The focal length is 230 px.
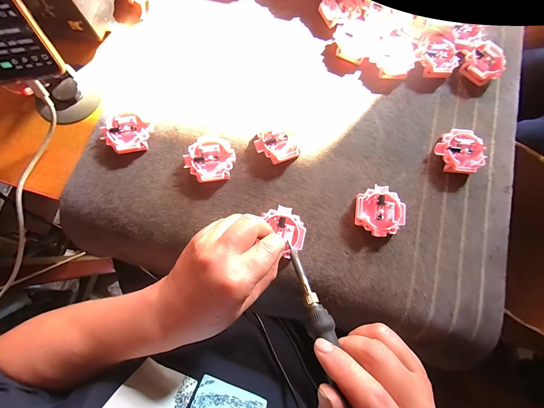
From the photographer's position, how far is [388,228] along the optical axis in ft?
0.81

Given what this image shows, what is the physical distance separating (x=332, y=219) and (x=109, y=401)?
261 millimetres

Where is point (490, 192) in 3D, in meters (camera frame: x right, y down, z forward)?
(0.259, -0.014, 0.271)

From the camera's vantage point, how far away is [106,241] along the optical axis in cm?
27.3

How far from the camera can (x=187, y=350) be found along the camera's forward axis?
275 mm

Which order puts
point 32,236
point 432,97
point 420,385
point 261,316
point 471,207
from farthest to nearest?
point 32,236
point 261,316
point 432,97
point 471,207
point 420,385

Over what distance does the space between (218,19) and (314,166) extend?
0.25m

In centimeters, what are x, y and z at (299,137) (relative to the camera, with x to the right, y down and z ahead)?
(3.3, -8.0, 27.6)

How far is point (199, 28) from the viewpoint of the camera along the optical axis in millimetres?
314

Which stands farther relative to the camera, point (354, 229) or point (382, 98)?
point (382, 98)

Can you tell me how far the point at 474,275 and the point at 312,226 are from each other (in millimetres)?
184

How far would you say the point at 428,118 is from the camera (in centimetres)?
28.7

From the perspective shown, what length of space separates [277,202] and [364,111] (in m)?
0.16

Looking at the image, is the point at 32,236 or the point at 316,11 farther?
the point at 32,236

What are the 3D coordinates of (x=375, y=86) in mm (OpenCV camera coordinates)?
(133, -152, 294)

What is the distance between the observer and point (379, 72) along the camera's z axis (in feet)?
0.96

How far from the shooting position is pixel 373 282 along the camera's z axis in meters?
0.25

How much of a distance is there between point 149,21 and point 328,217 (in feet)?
1.17

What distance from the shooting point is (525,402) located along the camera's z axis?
2.805ft

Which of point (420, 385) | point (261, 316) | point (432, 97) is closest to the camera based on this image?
point (420, 385)

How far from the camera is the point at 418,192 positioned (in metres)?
0.27

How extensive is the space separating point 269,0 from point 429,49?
0.22 meters

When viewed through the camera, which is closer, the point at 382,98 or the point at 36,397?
the point at 36,397
